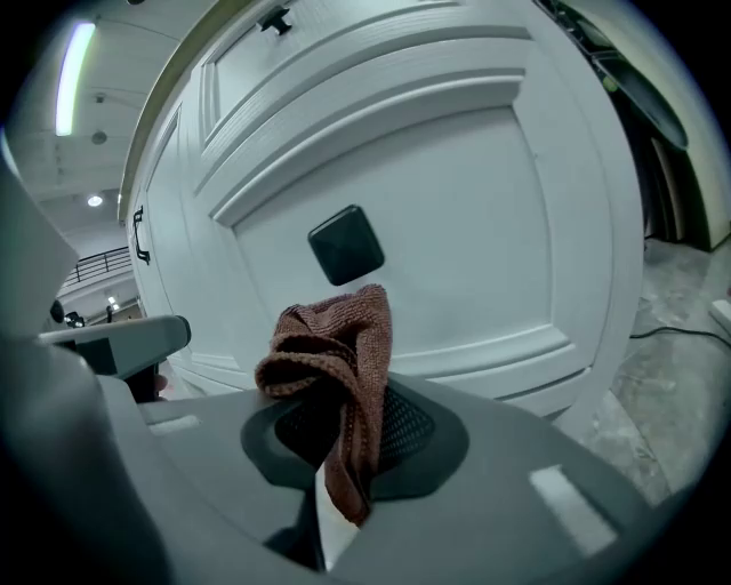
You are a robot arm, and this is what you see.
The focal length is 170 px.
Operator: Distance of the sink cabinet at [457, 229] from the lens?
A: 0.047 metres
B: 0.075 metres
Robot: B
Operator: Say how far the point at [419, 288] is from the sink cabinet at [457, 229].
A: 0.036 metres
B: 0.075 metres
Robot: A
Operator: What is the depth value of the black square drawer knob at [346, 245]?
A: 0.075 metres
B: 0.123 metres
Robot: A
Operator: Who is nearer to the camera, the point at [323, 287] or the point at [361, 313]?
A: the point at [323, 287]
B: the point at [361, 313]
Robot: B
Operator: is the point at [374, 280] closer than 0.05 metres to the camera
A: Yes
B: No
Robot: B
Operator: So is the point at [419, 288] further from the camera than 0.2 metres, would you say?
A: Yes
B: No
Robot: B
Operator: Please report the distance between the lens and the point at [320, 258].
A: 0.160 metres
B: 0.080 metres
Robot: B
